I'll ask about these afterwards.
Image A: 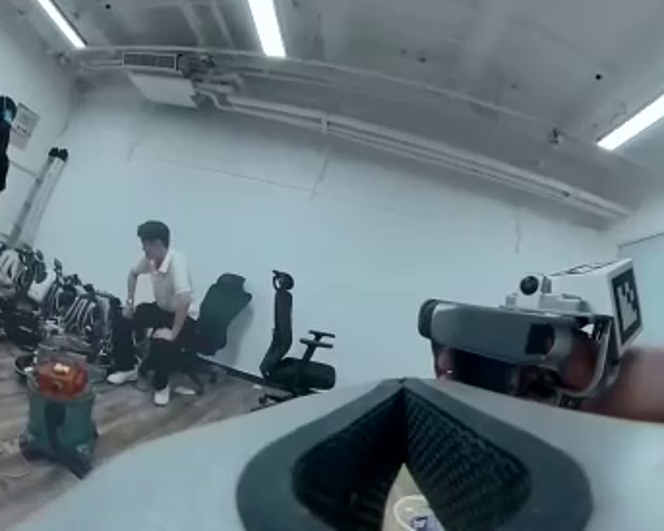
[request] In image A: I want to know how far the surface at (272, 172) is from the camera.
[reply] 11 feet
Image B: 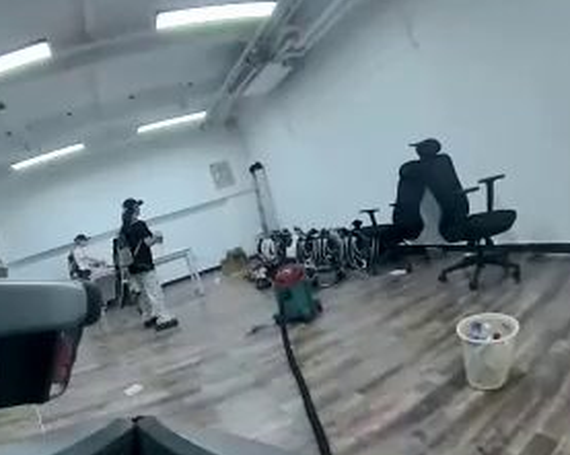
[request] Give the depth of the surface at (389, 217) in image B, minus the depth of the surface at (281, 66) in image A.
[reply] 4 feet
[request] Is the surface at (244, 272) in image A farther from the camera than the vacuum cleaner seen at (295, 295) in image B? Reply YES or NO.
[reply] YES
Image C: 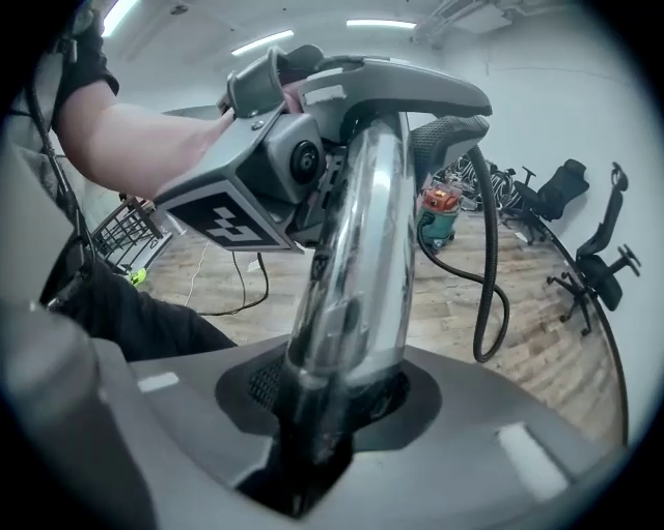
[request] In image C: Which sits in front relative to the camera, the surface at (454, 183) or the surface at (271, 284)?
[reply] The surface at (271, 284)
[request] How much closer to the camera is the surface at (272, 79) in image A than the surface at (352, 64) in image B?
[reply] 3 feet
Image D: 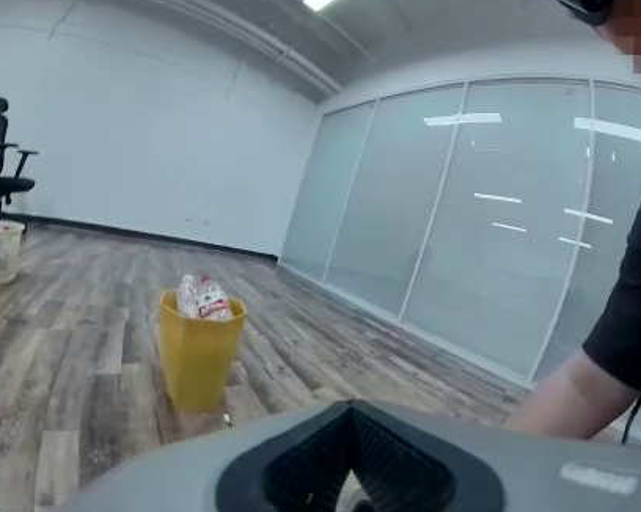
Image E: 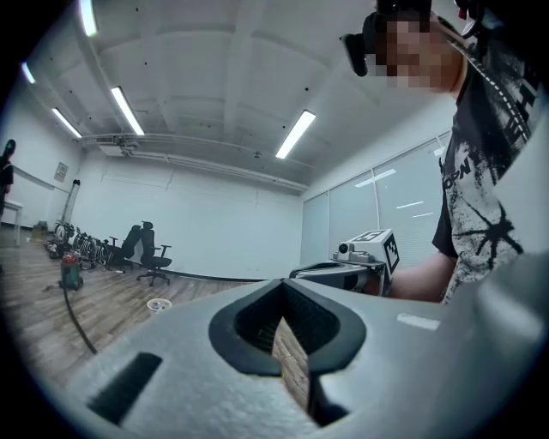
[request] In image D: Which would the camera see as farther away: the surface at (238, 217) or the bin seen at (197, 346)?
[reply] The surface at (238, 217)
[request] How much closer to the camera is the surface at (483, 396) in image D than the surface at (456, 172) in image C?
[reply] 4 feet
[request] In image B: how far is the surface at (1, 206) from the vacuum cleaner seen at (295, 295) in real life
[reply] 18 feet
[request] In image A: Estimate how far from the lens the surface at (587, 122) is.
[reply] 8 feet
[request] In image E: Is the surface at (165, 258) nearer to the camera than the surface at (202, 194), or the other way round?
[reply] The surface at (165, 258)
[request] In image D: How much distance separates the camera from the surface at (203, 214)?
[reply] 10 feet
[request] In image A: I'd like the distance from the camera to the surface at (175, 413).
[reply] 6 feet
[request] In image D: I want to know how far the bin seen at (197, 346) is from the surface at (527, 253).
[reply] 6 feet
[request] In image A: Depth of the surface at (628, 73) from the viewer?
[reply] 5 feet
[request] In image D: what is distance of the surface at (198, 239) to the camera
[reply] 10 feet
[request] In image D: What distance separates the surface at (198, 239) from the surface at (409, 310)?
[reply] 9 feet
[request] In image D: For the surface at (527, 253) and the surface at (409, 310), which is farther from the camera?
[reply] The surface at (409, 310)
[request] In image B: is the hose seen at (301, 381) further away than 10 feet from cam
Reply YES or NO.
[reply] NO
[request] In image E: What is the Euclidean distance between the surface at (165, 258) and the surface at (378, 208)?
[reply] 13 feet
